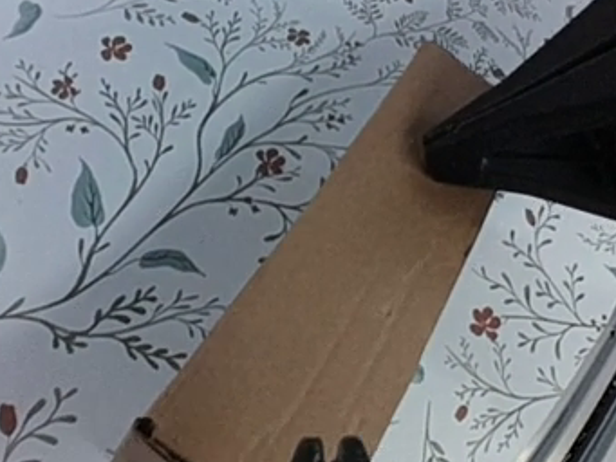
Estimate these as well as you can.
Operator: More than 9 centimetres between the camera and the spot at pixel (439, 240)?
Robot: Yes
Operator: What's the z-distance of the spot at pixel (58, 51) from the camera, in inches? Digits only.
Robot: 10.7
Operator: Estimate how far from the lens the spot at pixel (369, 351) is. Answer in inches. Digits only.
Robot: 6.5
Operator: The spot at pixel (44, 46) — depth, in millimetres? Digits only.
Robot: 270
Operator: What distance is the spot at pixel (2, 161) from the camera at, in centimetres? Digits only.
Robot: 24.0
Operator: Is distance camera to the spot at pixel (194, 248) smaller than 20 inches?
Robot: Yes
